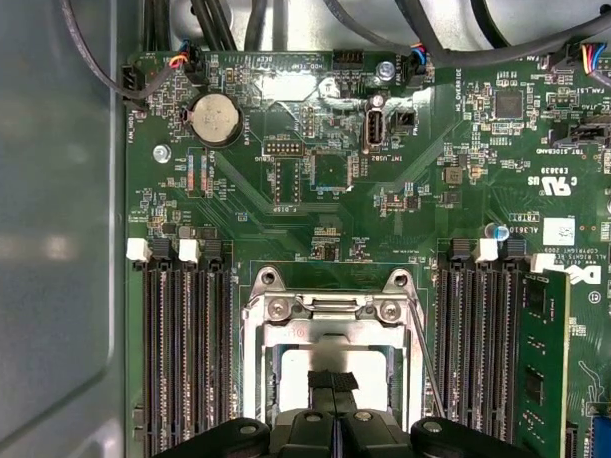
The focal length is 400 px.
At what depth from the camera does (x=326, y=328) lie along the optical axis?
16.2 cm

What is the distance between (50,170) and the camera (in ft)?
0.417

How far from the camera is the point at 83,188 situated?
0.146 metres

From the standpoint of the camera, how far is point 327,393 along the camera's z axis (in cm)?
13.5

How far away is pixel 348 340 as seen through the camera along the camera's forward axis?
16.1cm

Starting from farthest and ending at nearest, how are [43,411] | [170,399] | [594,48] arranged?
[170,399] > [594,48] > [43,411]

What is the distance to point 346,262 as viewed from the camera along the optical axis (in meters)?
0.168

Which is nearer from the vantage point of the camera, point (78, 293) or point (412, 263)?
point (78, 293)

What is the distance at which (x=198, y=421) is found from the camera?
16.8 centimetres

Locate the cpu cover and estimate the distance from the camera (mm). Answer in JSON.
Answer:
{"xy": [332, 308], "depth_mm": 162}

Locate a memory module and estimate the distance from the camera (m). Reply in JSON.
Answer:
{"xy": [544, 358], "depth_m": 0.144}

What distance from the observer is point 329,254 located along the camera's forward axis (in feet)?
0.552

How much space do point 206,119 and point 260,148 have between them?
2.5 cm

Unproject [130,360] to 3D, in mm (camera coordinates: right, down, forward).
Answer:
(-75, 57, 169)

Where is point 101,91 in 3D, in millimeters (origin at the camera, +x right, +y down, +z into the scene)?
(-81, -54, 156)

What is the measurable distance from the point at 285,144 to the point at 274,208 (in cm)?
2.7

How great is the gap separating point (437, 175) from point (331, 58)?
6.7 centimetres

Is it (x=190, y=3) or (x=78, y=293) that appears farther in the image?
(x=190, y=3)

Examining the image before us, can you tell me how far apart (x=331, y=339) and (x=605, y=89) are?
15.5 centimetres
